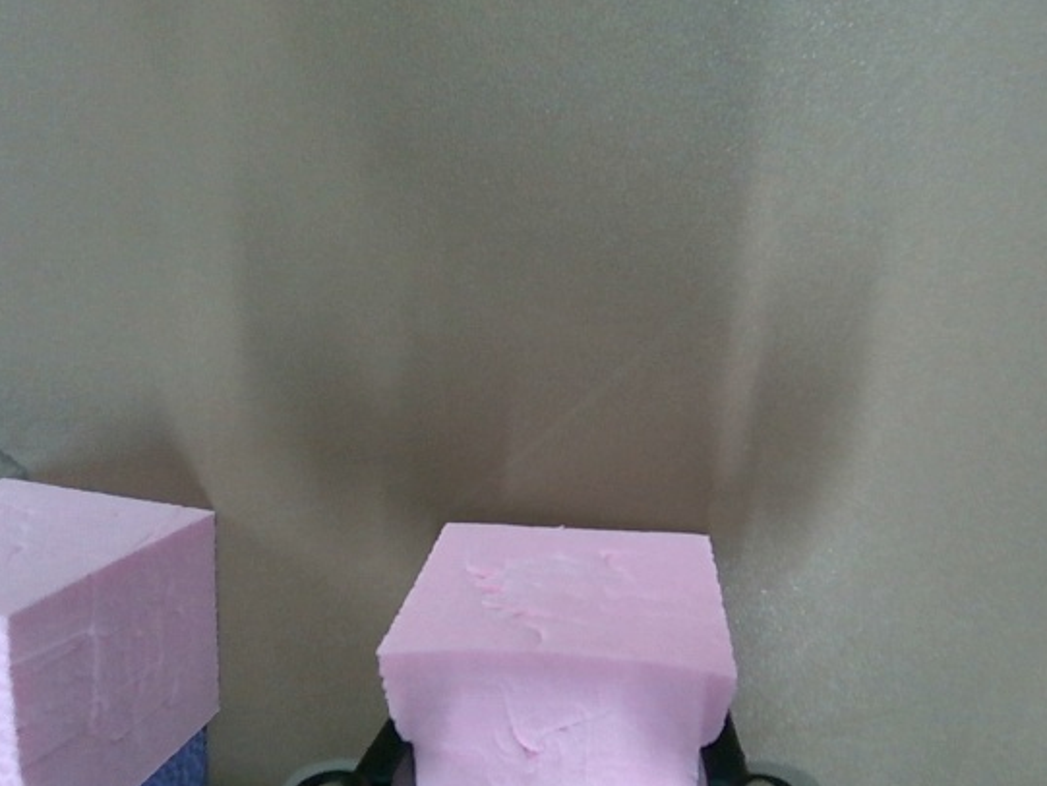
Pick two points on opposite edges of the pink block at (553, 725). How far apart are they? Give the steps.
Real size ≈ 5.7 cm
Opposite edges: (395, 725), (722, 725)
Size in pixels = 722 - 395 = 327 px
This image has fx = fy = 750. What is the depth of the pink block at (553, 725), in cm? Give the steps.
Distance from the camera = focal length * real size / size in pixels = 750 * 5.7 / 327 = 13.1 cm
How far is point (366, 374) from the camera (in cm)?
18.1
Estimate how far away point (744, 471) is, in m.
0.177
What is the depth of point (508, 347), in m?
0.176
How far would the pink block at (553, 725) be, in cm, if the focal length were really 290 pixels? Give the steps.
Distance from the camera = focal length * real size / size in pixels = 290 * 5.7 / 327 = 5.1 cm
